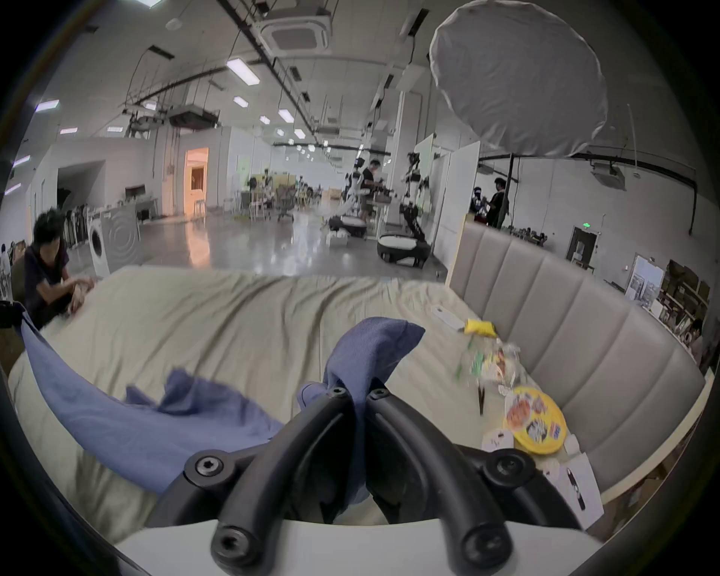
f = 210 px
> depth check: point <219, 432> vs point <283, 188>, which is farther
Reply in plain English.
Point <283, 188> is the farther one.
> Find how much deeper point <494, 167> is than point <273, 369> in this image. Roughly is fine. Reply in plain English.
647 centimetres farther.
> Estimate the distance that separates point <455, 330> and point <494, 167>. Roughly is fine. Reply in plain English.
They're about 980 centimetres apart.
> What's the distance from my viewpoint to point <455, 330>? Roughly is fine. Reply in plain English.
Looks like 69 centimetres.
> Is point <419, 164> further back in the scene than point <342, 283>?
Yes
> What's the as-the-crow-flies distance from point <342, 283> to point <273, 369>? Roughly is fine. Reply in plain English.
Around 54 centimetres, point to point.
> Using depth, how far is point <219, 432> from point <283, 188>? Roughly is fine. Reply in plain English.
Straight line: 512 centimetres.
